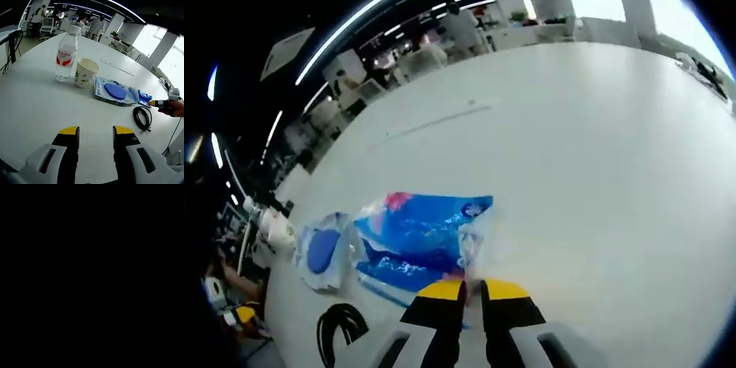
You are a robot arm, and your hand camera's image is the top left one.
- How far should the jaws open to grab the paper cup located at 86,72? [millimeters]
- Roughly 61 mm.
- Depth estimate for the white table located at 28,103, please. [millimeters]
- Roughly 156 mm.
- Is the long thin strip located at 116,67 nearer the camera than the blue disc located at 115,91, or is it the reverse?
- The blue disc.
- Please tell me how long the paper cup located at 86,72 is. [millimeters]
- Roughly 95 mm.
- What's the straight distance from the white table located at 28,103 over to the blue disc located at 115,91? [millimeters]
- Roughly 300 mm.
